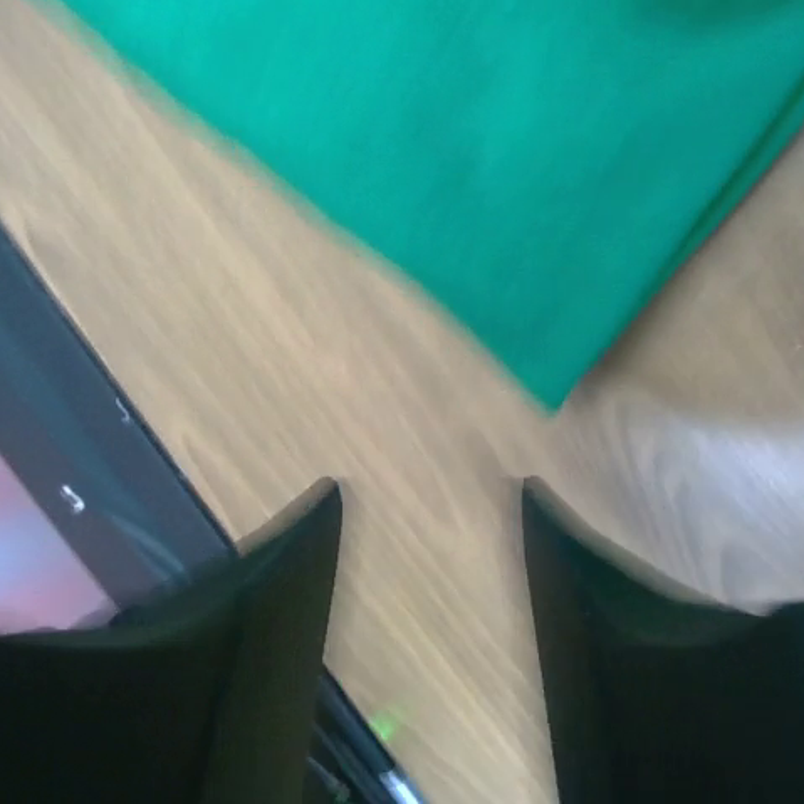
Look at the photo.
The green fabric at (537, 153) lies roughly 7.9 cm from the fingertips.
